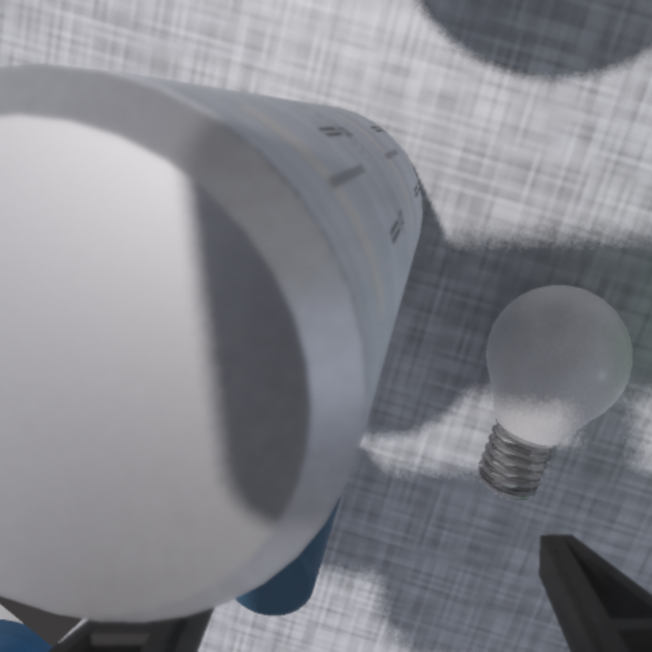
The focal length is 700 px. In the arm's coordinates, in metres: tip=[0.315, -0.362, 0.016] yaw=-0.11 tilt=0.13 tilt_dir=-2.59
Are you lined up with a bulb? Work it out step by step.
Bulb: pixel (549, 381)
Where the gripper would land: (413, 362)
Error right in the image ≈ 0.033 m
Error up in the image ≈ 0.009 m (measured in the arm's xy plane; from this camera angle, the point appears below the landing spot)
Image right, in the arm's axes = (cos(yaw), sin(yaw)) = (cos(-0.11), sin(-0.11)) = (0.994, -0.110)
Image up, in the arm's axes = (-sin(yaw), cos(yaw)) = (0.110, 0.994)
Move = error right × image right + error up × image up = 0.033 × (0.994, -0.110) + 0.009 × (0.110, 0.994) = (0.034, 0.005) m
Target = tip + move = (0.315, -0.362) + (0.034, 0.005) = (0.349, -0.357) m
Length of the move = √(0.034² + 0.005²) = 0.034 m
Lined up (within 0.02 m)? 0.034 ≥ 0.02, so no
